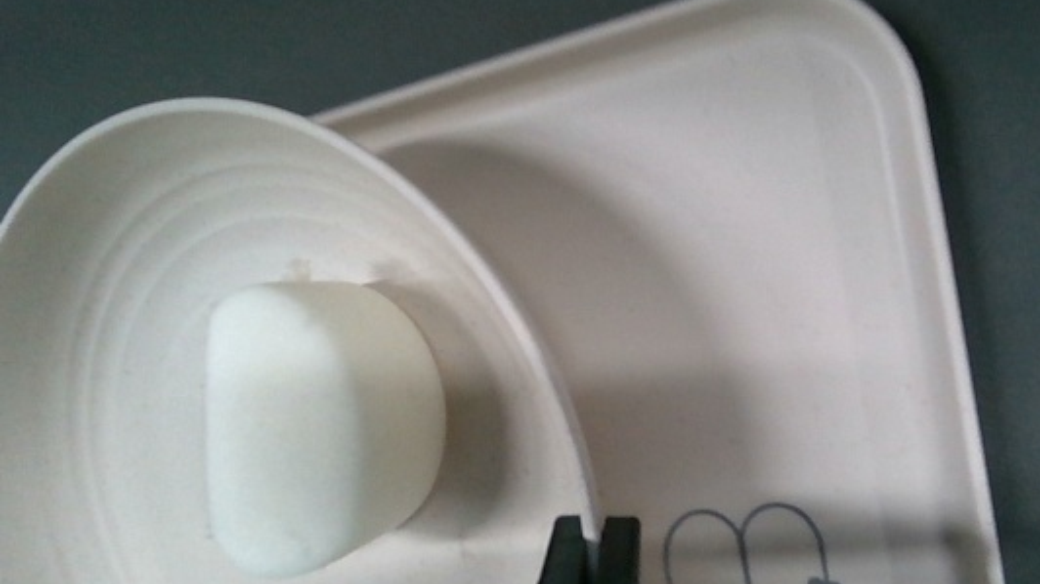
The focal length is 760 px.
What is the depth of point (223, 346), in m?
0.153
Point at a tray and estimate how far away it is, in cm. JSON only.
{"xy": [784, 284], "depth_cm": 17.4}
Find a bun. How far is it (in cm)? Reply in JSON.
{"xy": [315, 428], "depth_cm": 14.9}
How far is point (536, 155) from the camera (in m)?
0.195
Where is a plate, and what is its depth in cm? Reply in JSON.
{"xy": [118, 481], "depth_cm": 21.5}
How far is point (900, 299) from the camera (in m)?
0.165
